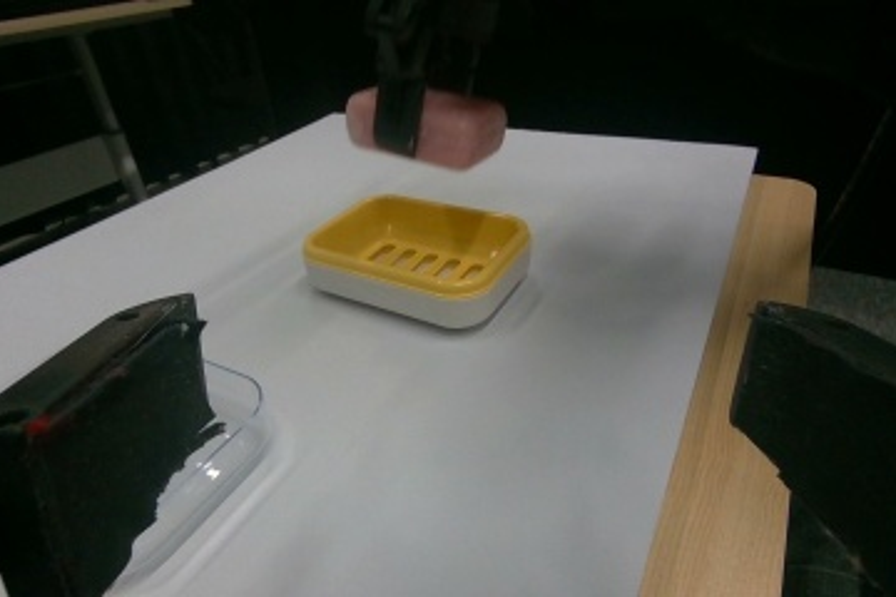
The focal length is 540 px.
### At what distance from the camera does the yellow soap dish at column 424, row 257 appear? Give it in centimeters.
36.5 cm

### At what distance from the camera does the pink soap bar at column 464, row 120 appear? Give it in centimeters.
26.7 cm

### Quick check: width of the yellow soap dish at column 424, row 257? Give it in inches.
5.4 in

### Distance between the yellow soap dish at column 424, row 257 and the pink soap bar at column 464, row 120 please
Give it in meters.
0.116 m

